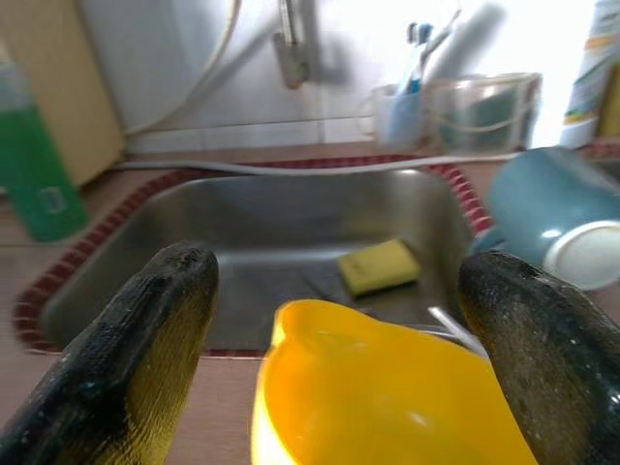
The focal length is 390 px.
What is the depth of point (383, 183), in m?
0.520
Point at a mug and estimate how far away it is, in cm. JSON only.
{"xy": [552, 203], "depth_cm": 25.8}
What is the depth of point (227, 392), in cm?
23.3
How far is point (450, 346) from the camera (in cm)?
17.1
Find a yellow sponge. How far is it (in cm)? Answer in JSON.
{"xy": [384, 265], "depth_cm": 53.0}
